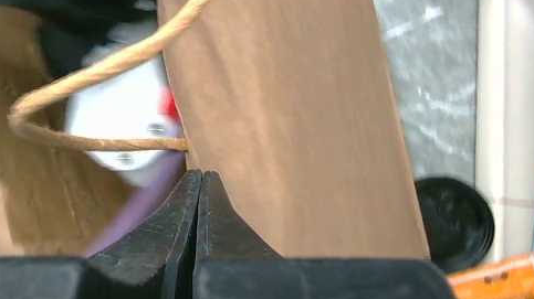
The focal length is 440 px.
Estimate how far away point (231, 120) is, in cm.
15.4
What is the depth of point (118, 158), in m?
0.19
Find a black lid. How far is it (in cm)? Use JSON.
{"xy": [459, 224], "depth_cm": 41.7}
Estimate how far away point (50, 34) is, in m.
0.22
